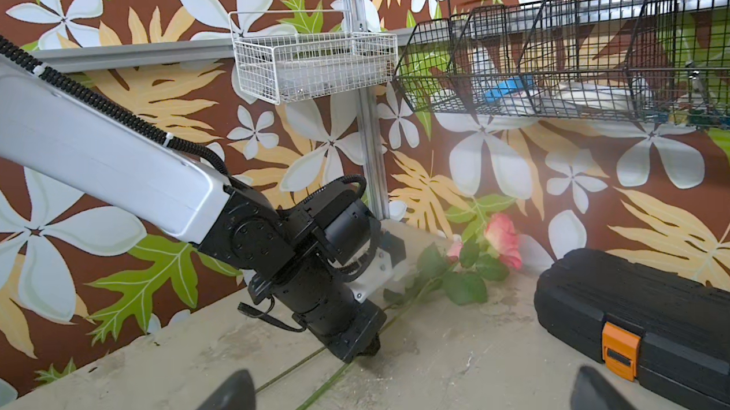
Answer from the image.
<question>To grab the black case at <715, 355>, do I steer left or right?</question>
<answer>Right.</answer>
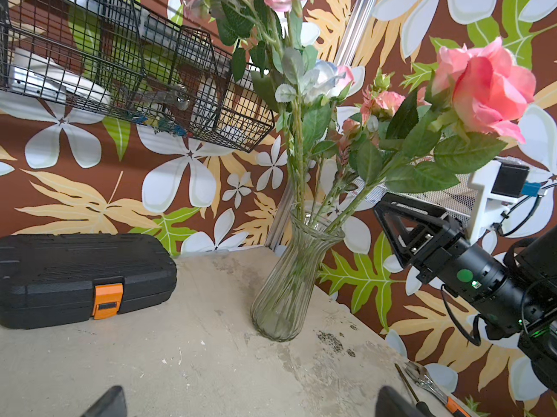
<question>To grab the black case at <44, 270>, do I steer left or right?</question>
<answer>Left.</answer>
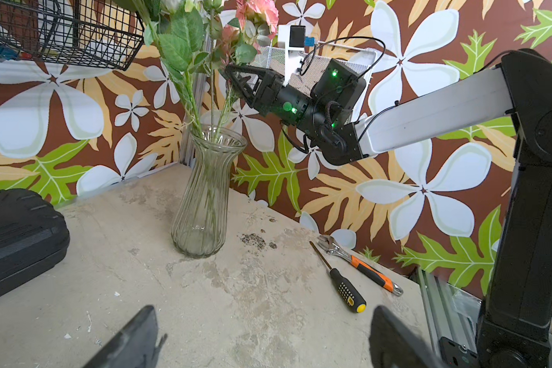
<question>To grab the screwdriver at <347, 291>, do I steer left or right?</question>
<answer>Right.</answer>
